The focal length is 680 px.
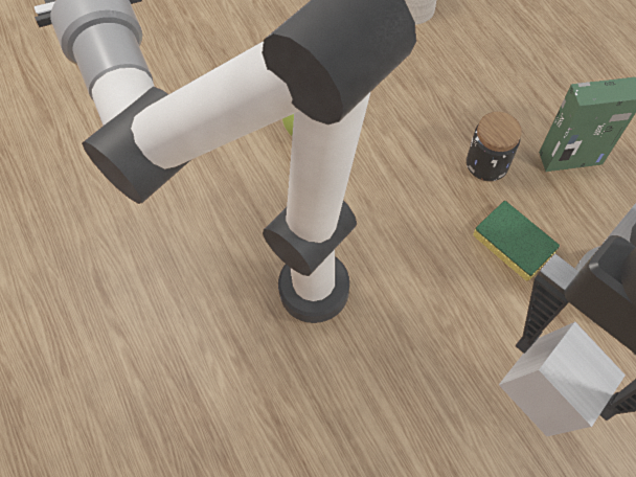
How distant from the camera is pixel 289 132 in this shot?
3.432 ft

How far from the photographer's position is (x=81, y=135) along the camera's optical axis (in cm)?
109.2

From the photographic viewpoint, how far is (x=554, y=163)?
1.025 metres

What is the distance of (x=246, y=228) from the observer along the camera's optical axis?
1.013 metres

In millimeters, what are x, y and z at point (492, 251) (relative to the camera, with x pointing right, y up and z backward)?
(254, -19, -983)

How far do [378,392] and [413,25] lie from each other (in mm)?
555

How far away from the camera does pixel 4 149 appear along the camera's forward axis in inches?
42.66

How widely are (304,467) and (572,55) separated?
0.804 m

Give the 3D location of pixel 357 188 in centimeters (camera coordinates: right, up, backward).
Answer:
(6.0, 7.6, -103.9)

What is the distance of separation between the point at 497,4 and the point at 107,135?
0.843m

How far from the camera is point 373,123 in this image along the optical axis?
42.98 inches

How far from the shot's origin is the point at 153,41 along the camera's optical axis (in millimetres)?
1176

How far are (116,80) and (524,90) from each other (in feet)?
2.345

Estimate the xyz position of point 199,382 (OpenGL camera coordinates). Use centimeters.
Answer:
(-15.5, -18.9, -91.3)

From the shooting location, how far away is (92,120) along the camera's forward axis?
1.104 meters

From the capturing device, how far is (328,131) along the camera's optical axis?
21.03 inches
